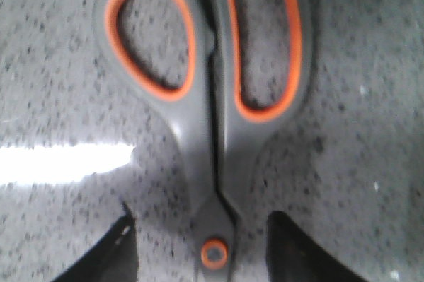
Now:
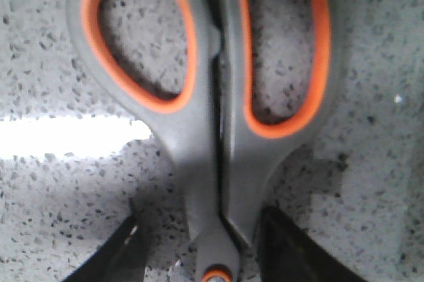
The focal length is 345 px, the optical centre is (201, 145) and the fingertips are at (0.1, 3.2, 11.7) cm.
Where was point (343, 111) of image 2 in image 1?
[317, 101]
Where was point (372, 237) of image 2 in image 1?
[349, 213]
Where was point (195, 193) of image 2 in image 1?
[194, 170]
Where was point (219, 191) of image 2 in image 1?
[216, 170]
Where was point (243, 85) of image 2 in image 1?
[233, 76]
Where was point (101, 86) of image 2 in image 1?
[118, 80]
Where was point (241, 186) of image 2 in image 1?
[233, 166]
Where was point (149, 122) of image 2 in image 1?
[157, 109]
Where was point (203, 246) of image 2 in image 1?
[202, 219]
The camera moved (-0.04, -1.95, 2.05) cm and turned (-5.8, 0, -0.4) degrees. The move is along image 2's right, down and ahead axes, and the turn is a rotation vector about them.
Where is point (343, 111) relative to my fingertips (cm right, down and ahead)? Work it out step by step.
Match in image 1: (317, 101)
Lens distortion: small
Without the rotation = (317, 101) rotated by (5.8, 0, 0.4) degrees = (320, 66)
Disparity in y = 66 − 111 = -45 px
Pixels from centre = 66 − 145 = -79 px
Depth = (focal length × move down − pixels from centre × move ahead) ÷ disparity = (345 × (-1.95) − (-79) × 2.05) ÷ (-45) = (-672.75 − (-161.95)) ÷ (-45) = -510.8 ÷ (-45) = 11.4 cm
Right of the camera = (x − centre x) × depth ÷ focal length = (343 − 201) × 11.4 ÷ 345 = 4.7 cm
Down from the camera = (y − centre y) × depth ÷ focal length = (111 − 145) × 11.4 ÷ 345 = -1.1 cm
Offset = (right, down, depth) − fingertips = (4.7, -1.1, 11.4) − (0.1, 3.2, 11.7) = (4.6, -4.3, -0.3) cm
Between the fingers? no
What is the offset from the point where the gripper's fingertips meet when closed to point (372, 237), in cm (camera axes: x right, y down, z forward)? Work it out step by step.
Match in image 1: (349, 213)
Lens distortion: small
Without the rotation = (349, 213) rotated by (5.8, 0, 0.4) degrees = (346, 178)
Disparity in y = 178 − 237 = -59 px
Pixels from centre = 178 − 145 = 33 px
Depth = (focal length × move down − pixels from centre × move ahead) ÷ disparity = (345 × (-1.95) − 33 × 2.05) ÷ (-59) = (-672.75 − 67.65) ÷ (-59) = -740.4 ÷ (-59) = 12.5 cm
Right of the camera = (x − centre x) × depth ÷ focal length = (372 − 201) × 12.5 ÷ 345 = 6.2 cm
Down from the camera = (y − centre y) × depth ÷ focal length = (237 − 145) × 12.5 ÷ 345 = 3.3 cm
Offset = (right, down, depth) − fingertips = (6.2, 3.3, 12.5) − (0.1, 3.2, 11.7) = (6.1, 0.1, 0.8) cm
Between the fingers? no
